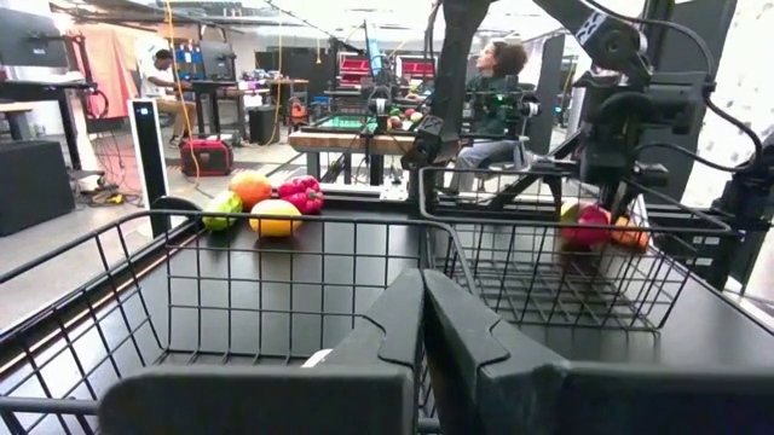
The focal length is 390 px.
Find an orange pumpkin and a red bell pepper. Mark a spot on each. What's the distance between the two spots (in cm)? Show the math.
Orange pumpkin: pixel (250, 185), depth ~ 72.2 cm
Red bell pepper: pixel (299, 192), depth ~ 73.9 cm
Gap in the image plane ~ 8.7 cm
Depth gap = 73.9 - 72.2 = 1.7 cm
Distance = sqrt(gap in the image plane**2 + depth gap**2) = sqrt(8.7**2 + 1.7**2) = 8.9 cm
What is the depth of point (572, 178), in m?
0.568
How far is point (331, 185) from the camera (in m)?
0.880
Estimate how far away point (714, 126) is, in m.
2.887
